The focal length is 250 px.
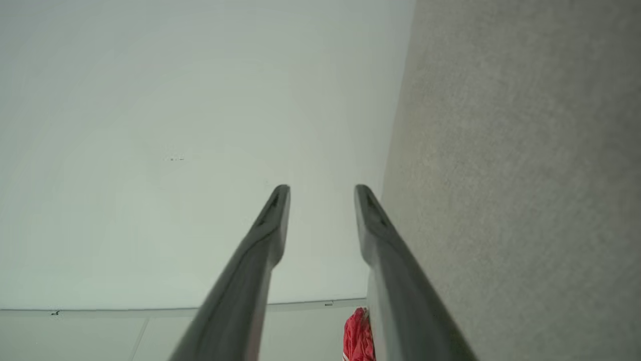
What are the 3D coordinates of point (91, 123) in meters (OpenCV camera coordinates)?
(-0.557, -0.134, 0.577)

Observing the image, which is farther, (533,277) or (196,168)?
(196,168)

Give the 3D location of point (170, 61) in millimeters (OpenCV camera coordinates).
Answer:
(-319, -249, 513)

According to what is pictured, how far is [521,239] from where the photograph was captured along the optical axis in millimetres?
146

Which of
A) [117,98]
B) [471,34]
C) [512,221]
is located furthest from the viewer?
[117,98]

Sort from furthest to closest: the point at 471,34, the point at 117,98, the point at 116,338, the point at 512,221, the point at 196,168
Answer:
the point at 116,338
the point at 196,168
the point at 117,98
the point at 471,34
the point at 512,221

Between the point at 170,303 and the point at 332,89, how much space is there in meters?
1.134

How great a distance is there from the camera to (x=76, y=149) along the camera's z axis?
0.614m

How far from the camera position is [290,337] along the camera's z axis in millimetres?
987

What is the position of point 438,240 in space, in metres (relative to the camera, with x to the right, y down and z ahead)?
(0.121, 0.063, 0.245)

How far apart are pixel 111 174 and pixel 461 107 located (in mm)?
838

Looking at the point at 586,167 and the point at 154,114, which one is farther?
the point at 154,114

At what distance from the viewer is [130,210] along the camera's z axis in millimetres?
745

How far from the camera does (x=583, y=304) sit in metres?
0.111

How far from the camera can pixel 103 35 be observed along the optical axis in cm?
47.4

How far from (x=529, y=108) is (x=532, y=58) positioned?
28 millimetres

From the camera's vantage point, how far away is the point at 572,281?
116 millimetres

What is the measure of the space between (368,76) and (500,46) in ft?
1.339

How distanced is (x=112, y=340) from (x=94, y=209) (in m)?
0.533

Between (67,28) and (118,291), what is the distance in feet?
3.274

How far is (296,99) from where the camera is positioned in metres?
0.565

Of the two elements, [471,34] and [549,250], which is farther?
[471,34]

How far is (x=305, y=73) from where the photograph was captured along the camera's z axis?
0.535 metres
